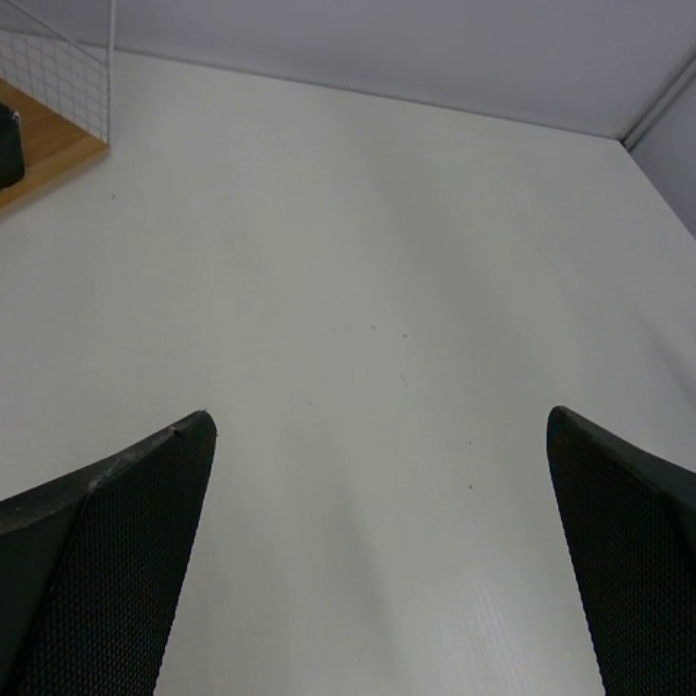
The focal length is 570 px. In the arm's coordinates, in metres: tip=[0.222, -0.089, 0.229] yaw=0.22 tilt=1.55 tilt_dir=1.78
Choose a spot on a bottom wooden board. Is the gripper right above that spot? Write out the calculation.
Bottom wooden board: pixel (61, 148)
Spot straight below the gripper: (225, 618)
Gap right in the image ≈ -0.183 m
Gap up in the image ≈ 0.322 m
Image right, in the arm's axes = (cos(yaw), sin(yaw)) = (cos(0.22), sin(0.22)) = (0.976, 0.218)
Image up, in the arm's axes = (-sin(yaw), cos(yaw)) = (-0.218, 0.976)
Move = gap right * image right + gap up * image up = -0.183 * (0.976, 0.218) + 0.322 * (-0.218, 0.976) = (-0.249, 0.274) m
New position = tip + move = (0.222, -0.089) + (-0.249, 0.274) = (-0.027, 0.185) m
Distance to move = sqrt((-0.249)^2 + 0.274^2) = 0.370 m
Lined up (within 0.02 m)? 0.370 >= 0.02, so no
